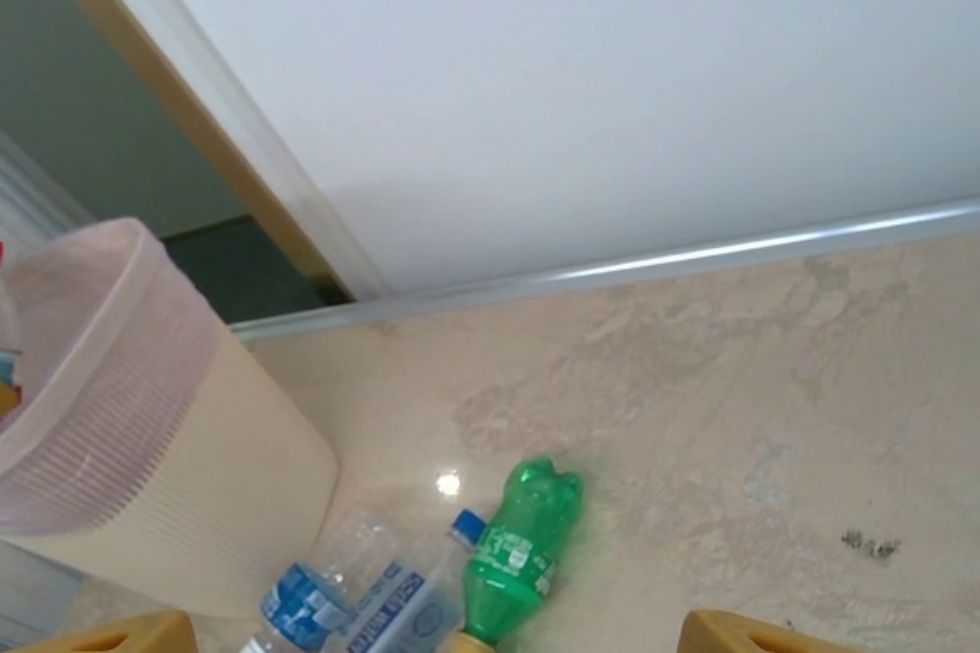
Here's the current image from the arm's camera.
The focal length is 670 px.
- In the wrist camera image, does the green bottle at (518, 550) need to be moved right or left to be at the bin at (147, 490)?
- Left.
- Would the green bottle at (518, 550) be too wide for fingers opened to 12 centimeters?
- No.
